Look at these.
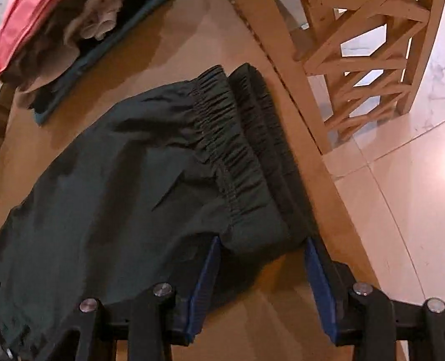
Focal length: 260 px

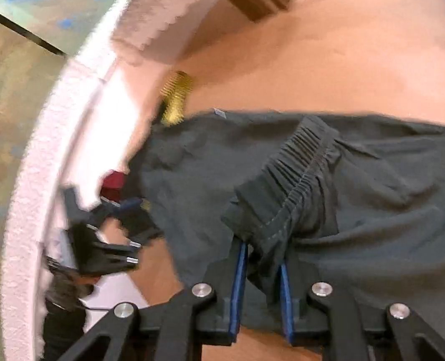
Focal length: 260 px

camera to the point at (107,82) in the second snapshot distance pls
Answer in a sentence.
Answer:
The camera sees the point at (107,82) in the second snapshot at a depth of 0.947 metres.
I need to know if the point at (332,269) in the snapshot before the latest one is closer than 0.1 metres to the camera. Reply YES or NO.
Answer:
YES
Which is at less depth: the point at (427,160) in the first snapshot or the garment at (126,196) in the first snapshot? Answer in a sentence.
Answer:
Out of the point at (427,160) in the first snapshot and the garment at (126,196) in the first snapshot, closest to the camera is the garment at (126,196) in the first snapshot.
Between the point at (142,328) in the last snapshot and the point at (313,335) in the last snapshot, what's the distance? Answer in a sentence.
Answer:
The point at (142,328) in the last snapshot and the point at (313,335) in the last snapshot are 0.053 metres apart.
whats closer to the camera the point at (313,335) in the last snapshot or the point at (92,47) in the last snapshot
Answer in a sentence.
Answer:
Of the two, the point at (313,335) in the last snapshot and the point at (92,47) in the last snapshot, the one nearest the camera is the point at (313,335) in the last snapshot.
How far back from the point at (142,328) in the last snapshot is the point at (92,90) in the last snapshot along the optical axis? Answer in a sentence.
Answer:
The depth gap between the point at (142,328) in the last snapshot and the farther point at (92,90) in the last snapshot is 0.817 metres.
